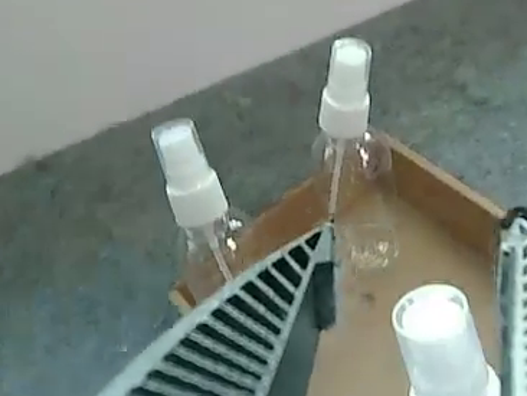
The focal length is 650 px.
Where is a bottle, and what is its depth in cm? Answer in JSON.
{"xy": [365, 248], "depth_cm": 38.8}
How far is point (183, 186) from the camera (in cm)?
26.9
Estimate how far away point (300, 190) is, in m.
0.376
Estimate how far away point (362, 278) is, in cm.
37.5
